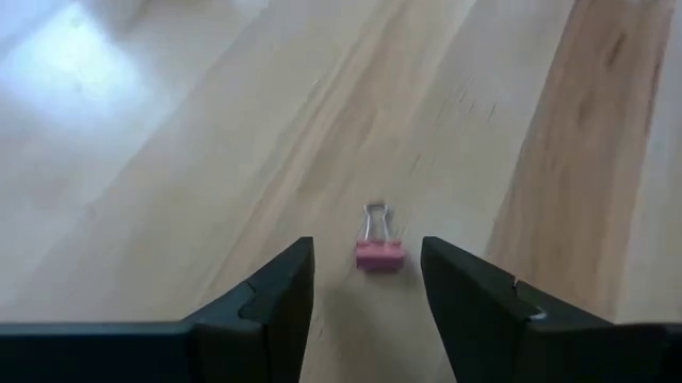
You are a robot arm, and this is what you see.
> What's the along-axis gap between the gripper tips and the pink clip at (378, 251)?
About 0.8 cm.
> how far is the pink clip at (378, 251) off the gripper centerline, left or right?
0.2 cm to the right.
